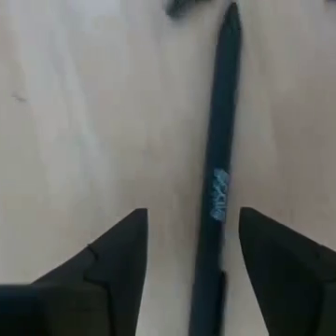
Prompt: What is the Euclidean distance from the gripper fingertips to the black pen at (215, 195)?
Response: Around 1.4 cm, I'd say.

